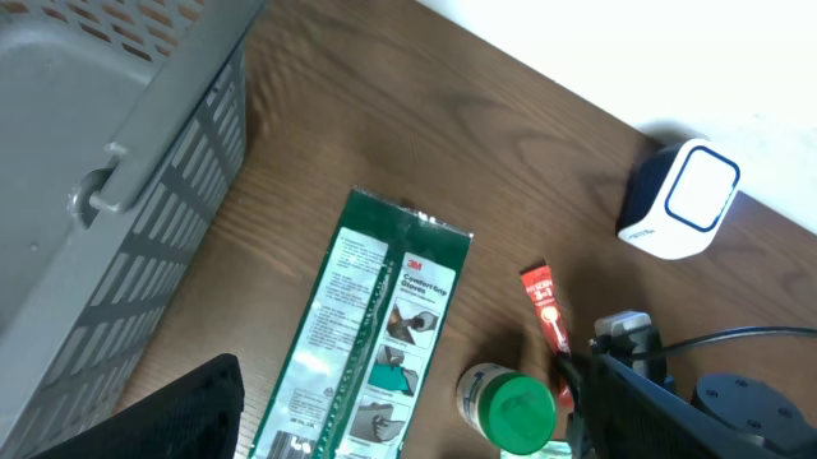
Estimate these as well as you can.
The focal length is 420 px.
Locate the small green-lidded jar relative to the gripper fingertips. Express the answer as x, y, z in centimetres on the camera axes x right, y down, z forward. -> (8.3, 11.7, 26.3)
camera frame (x right, y down, z forward): where is the packet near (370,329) relative to the fingertip point, in centimetres? -> (-3.9, 6.3, 31.1)
